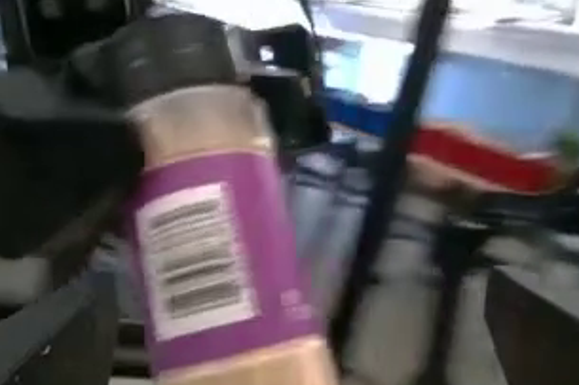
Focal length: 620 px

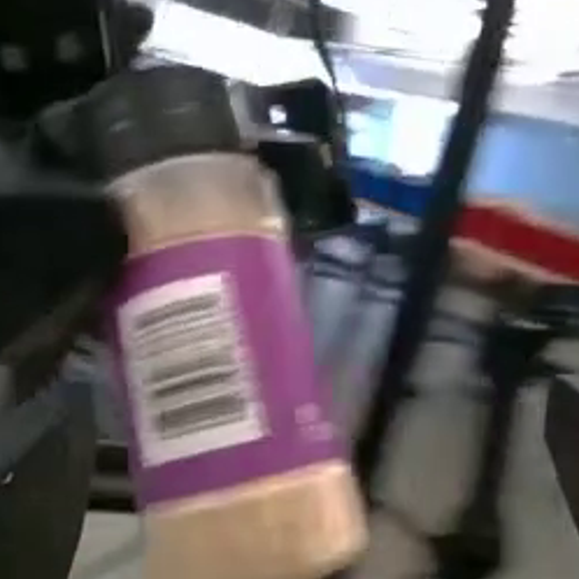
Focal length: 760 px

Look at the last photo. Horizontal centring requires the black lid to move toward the right.
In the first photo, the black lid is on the left.
